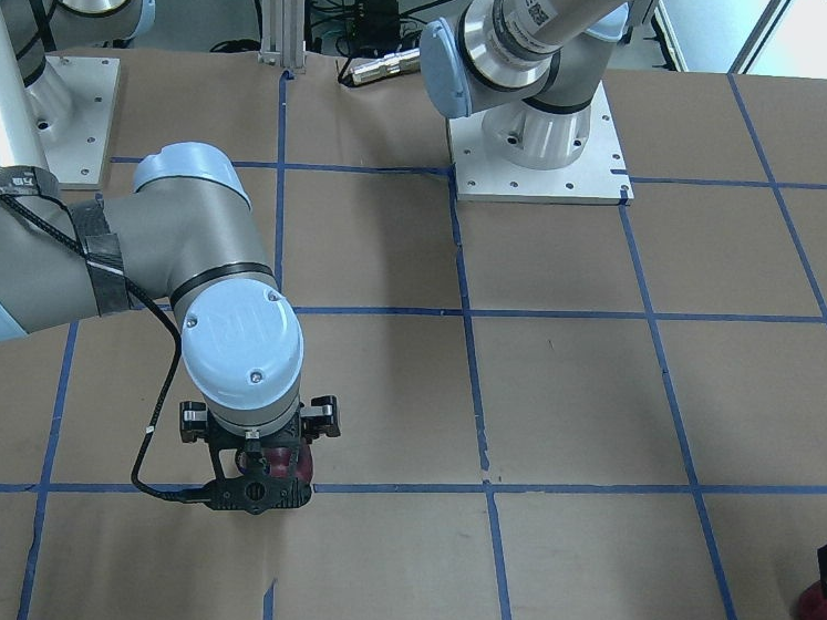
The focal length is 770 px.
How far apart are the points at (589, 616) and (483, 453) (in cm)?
20.5
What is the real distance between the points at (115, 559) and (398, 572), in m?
0.30
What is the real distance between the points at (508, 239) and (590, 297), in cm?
13.4
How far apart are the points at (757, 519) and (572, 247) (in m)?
0.41
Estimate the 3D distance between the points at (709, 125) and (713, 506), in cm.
62.5
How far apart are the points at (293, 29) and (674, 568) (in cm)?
89.2
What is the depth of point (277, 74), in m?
1.17
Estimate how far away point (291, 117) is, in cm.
114.4
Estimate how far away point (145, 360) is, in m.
0.93
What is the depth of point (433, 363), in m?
0.94
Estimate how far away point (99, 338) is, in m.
0.94
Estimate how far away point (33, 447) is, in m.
0.86
